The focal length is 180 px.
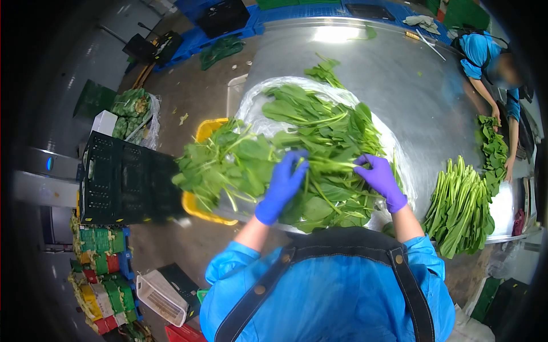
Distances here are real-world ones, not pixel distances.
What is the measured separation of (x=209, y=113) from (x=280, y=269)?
2.025 m

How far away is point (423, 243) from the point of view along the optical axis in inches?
10.92

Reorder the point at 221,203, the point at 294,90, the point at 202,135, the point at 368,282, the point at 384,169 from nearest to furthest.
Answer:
1. the point at 368,282
2. the point at 384,169
3. the point at 294,90
4. the point at 221,203
5. the point at 202,135

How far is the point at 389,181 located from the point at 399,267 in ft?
0.629

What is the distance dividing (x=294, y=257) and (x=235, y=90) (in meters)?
1.464

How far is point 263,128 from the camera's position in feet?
2.044

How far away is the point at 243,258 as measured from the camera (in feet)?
1.089

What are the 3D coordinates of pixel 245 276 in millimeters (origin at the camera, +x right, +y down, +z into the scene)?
(-53, 135, 225)

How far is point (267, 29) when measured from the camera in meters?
0.702

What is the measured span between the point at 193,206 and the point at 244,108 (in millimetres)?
651

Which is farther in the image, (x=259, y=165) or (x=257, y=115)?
(x=257, y=115)

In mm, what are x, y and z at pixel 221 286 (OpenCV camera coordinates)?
(-84, 144, 204)

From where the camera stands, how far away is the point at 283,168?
13.89 inches

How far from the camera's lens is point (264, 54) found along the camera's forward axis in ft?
2.176

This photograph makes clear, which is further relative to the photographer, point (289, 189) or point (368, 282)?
point (289, 189)

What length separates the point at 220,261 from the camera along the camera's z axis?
33.1cm

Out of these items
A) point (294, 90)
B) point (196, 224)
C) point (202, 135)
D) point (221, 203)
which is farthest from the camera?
point (196, 224)

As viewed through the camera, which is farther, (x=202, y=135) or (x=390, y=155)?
(x=202, y=135)

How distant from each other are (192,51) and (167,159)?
1653 mm

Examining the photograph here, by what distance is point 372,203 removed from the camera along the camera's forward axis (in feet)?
1.568

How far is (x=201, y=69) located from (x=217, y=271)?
6.907ft

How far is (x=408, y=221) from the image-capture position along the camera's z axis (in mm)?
303

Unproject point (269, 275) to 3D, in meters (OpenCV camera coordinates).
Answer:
(-0.018, 0.138, 0.233)
